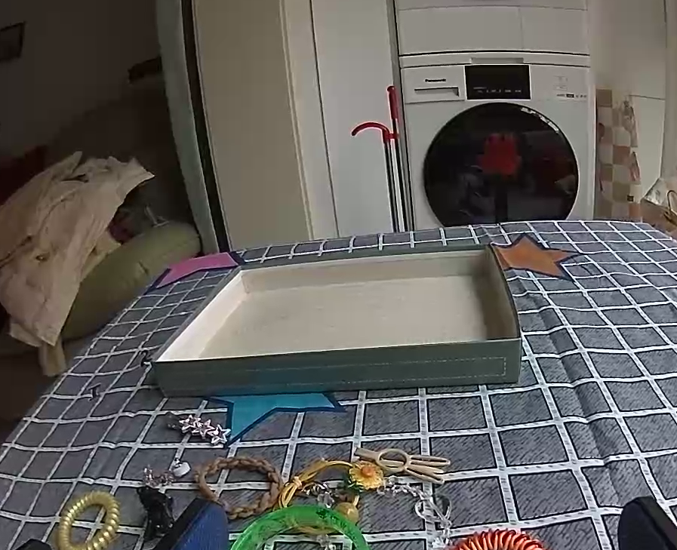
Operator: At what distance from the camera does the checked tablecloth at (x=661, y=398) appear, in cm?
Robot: 25.5 cm, roughly.
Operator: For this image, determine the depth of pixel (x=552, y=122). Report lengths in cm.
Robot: 128.8 cm.
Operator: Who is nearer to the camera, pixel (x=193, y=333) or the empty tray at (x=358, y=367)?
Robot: That's the empty tray at (x=358, y=367).
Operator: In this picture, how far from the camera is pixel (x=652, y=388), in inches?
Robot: Roughly 10.5 in.
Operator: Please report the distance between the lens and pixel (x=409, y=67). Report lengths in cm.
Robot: Its depth is about 133.8 cm.
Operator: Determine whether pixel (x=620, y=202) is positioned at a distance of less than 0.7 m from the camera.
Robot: no
